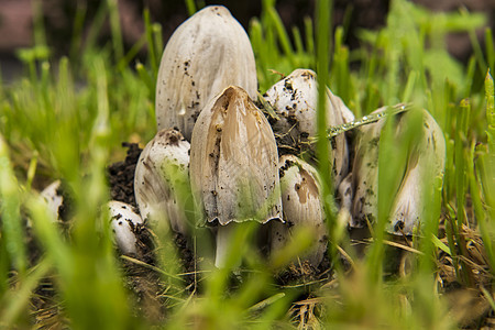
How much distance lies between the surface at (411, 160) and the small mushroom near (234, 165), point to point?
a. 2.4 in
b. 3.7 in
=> b
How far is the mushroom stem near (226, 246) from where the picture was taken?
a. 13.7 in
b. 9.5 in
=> a
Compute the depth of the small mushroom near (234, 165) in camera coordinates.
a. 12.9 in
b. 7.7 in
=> a
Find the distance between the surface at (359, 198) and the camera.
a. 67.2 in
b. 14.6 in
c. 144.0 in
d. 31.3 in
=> b
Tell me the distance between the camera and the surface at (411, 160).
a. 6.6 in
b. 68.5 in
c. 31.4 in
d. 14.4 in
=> d
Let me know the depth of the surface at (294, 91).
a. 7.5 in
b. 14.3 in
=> b
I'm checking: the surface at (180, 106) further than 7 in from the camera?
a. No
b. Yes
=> b
